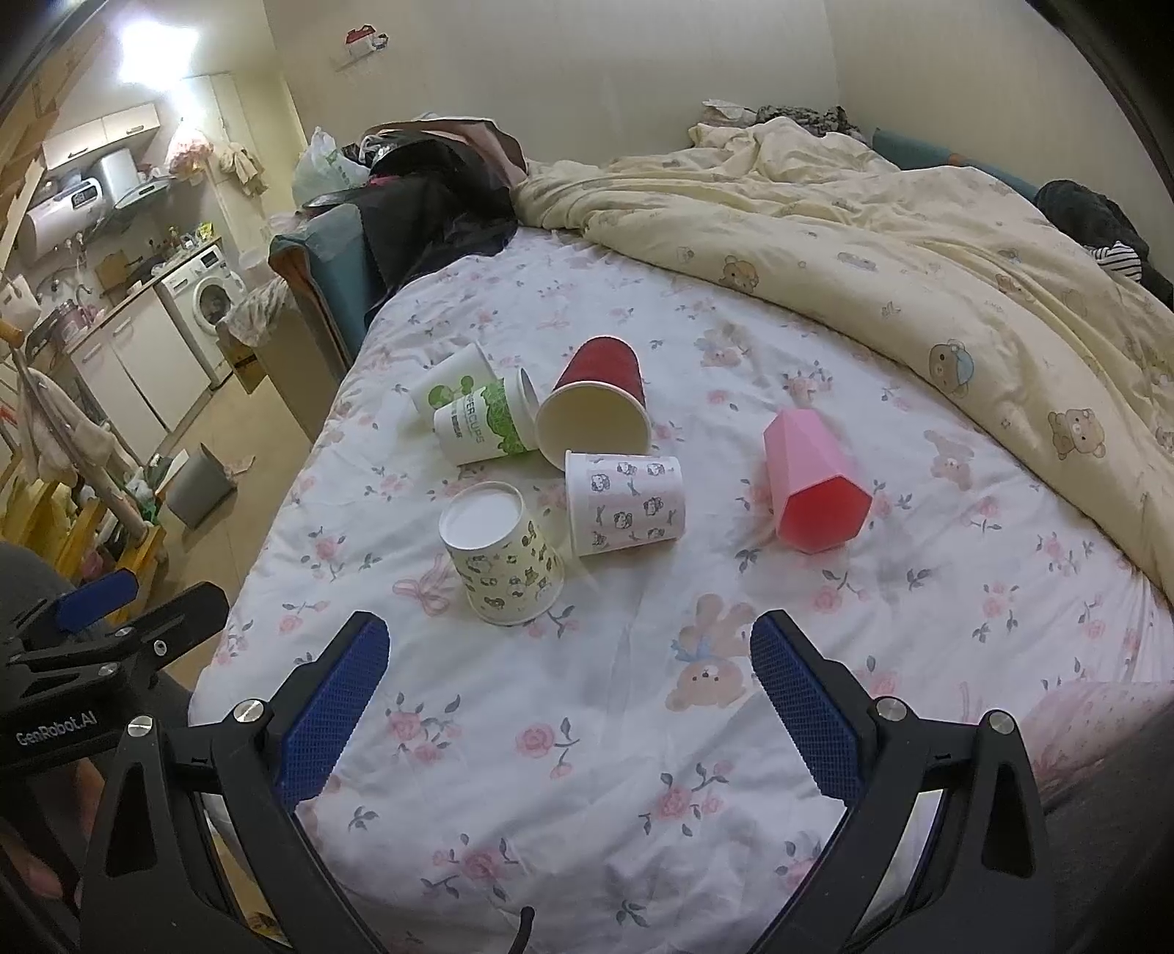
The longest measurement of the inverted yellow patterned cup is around 9.3 cm.
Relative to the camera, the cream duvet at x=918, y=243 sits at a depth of 45.8 cm.
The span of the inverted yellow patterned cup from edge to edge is 5.8 cm.
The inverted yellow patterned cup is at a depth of 25.3 cm.
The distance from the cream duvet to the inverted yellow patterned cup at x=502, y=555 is 73.6 cm.
